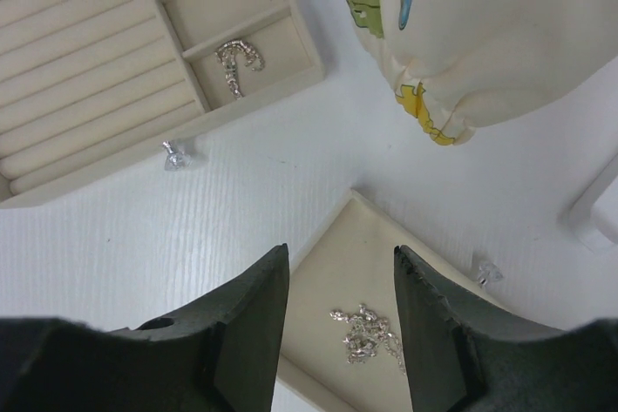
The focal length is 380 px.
### If the ridged beige insert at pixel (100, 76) had been mistakenly moved to exactly where the jewelry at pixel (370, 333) is, which way would it need to go back in the image, right or left?
left

### If this photo were printed on clear film and viewed from the front, would the jewelry be on the right or left of the ridged beige insert?
right

### Treated as a south-up map, would the jewelry lie to the south of the ridged beige insert?
no

